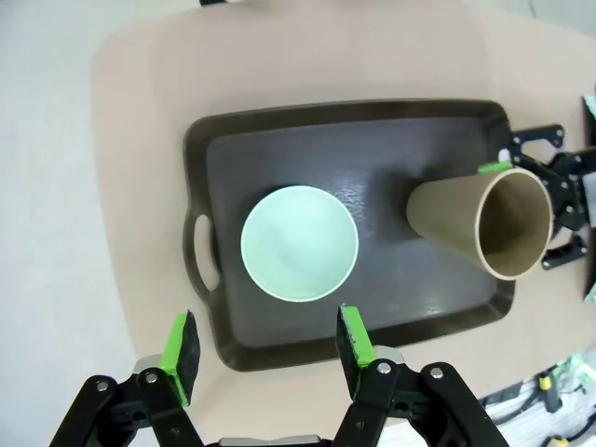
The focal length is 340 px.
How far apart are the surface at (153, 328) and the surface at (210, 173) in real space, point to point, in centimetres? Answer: About 21 centimetres, straight-line.
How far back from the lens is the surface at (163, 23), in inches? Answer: The camera is 13 inches from the surface at (163, 23).
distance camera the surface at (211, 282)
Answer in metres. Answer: I'd estimate 0.37 metres.
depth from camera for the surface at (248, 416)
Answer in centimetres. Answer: About 41 centimetres from the camera.
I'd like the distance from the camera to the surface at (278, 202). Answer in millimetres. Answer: Close to 325 millimetres.
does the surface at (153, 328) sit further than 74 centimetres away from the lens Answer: no
